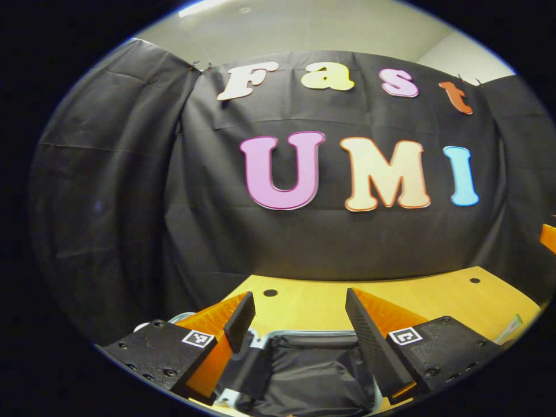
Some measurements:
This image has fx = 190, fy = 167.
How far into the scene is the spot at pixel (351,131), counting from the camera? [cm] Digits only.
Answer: 59.6
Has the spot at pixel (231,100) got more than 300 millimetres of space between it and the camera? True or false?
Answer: True
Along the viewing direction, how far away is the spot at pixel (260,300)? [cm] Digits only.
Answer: 56.0
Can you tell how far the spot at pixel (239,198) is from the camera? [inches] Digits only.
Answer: 28.1
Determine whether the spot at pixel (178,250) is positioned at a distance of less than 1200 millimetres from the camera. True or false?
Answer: True
